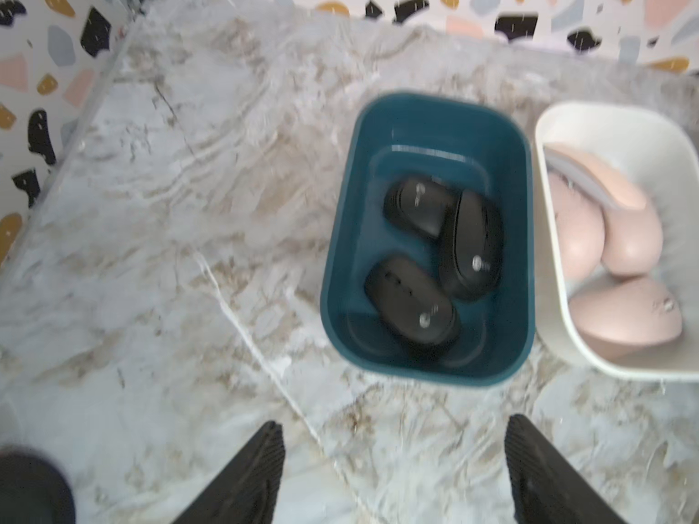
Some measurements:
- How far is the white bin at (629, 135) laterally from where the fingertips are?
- right by 255 millimetres
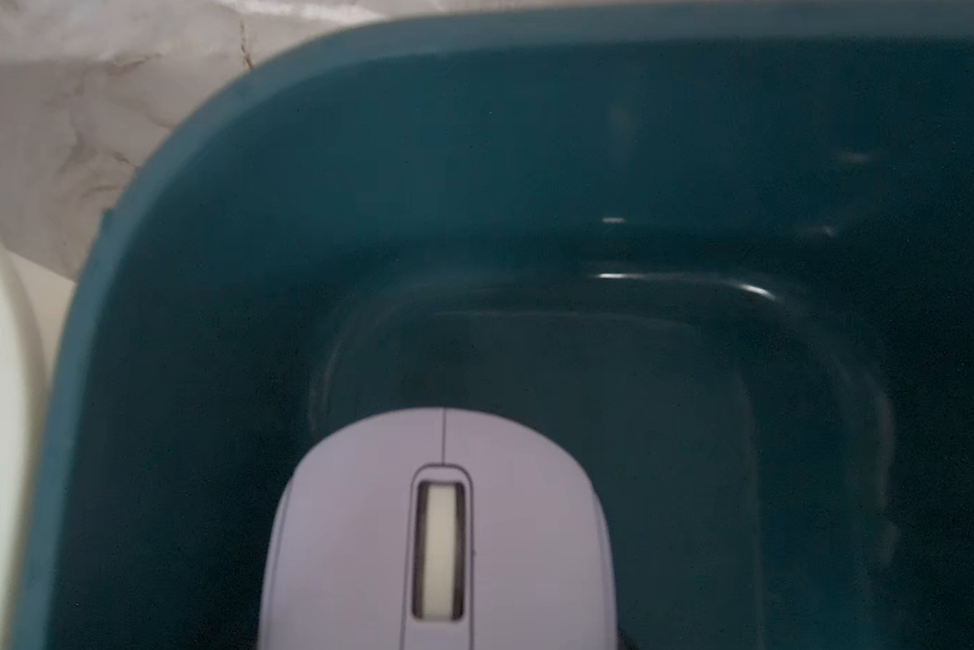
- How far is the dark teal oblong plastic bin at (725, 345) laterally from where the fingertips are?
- right by 67 millimetres
